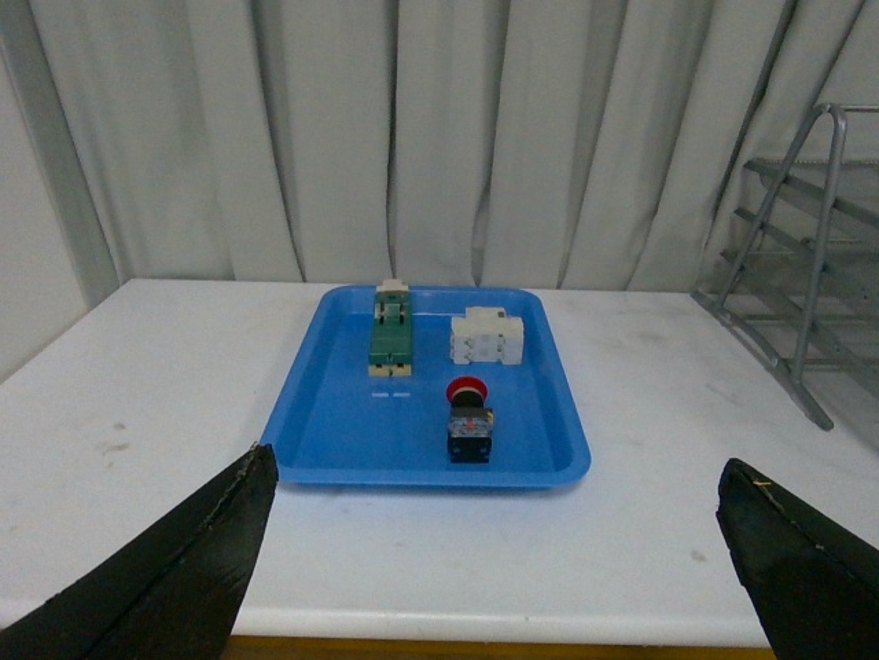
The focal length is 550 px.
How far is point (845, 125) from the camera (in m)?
0.481
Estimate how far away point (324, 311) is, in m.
0.614
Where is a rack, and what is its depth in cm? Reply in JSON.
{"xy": [816, 282], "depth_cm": 48.2}
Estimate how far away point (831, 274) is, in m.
0.478
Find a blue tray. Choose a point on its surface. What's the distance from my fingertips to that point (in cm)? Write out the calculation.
Where the fingertips would meet: pixel (487, 453), depth ≈ 10.2 cm
Blue tray: pixel (352, 426), depth ≈ 49.8 cm
Forward = object depth - fingertip depth = 49.8 - 10.2 = 39.6 cm
Right of the fingertips ≈ -8.8 cm
Down from the fingertips ≈ 5.9 cm
Distance = sqrt(forward^2 + right^2 + down^2) = sqrt(39.6^2 + (-8.8)^2 + 5.9^2) = 41.0 cm
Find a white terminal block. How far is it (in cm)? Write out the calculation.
Pixel: (486, 336)
Edge pixels: (451, 335), (522, 335)
Apparent span = 522 - 451 = 71 px
Real span ≈ 7.5 cm
Distance from the camera = focal length * real span / apparent span = 550 * 7.5 / 71 = 58.1 cm
